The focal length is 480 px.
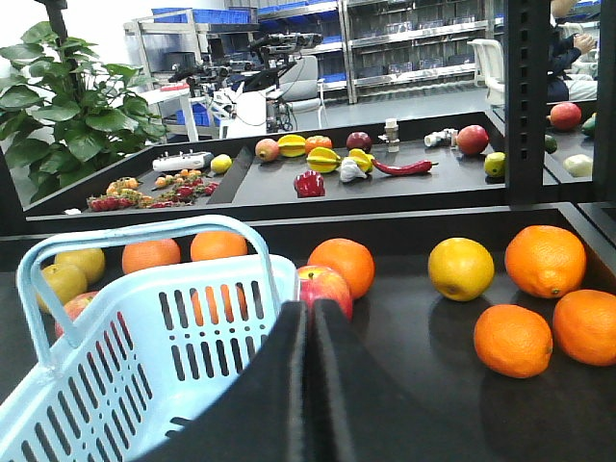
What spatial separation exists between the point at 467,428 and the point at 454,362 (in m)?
0.10

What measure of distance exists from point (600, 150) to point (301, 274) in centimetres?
51.4

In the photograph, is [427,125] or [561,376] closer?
[561,376]

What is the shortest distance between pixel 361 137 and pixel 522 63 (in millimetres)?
746

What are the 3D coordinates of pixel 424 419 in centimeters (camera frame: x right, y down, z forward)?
(1.7, 2.9, 7.0)

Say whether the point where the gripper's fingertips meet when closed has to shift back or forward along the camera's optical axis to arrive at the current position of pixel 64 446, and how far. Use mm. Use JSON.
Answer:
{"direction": "forward", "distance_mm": 259}

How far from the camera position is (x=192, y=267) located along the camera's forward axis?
1.655ft

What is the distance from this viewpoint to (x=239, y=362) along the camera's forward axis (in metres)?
0.53

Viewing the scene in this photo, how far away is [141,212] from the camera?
100.9cm

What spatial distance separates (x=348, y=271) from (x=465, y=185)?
551mm

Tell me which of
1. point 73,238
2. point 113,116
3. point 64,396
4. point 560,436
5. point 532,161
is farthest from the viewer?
point 113,116

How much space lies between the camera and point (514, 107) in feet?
2.39

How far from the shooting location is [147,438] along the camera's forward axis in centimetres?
48.5

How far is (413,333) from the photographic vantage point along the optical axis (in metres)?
0.61

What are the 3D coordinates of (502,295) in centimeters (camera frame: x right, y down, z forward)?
(26.9, 10.5, 65.3)

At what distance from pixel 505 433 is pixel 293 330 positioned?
0.42m

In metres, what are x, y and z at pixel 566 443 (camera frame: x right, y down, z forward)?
(0.229, 0.195, 0.420)

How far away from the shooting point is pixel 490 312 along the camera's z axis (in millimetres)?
515

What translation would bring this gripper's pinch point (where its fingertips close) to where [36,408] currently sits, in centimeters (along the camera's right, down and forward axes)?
(-19.0, 10.5, 22.4)

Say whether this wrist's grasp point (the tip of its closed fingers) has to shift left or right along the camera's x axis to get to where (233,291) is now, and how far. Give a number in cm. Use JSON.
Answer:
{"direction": "left", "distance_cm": 7.4}

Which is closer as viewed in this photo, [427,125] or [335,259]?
[335,259]

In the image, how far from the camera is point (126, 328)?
1.651ft

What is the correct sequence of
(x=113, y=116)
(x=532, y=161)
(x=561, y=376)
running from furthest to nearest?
(x=113, y=116) > (x=532, y=161) > (x=561, y=376)

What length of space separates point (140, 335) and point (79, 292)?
0.34m

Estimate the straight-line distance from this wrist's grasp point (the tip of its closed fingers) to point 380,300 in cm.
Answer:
58.9

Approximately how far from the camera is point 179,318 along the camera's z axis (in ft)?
1.70

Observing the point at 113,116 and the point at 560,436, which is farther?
the point at 113,116
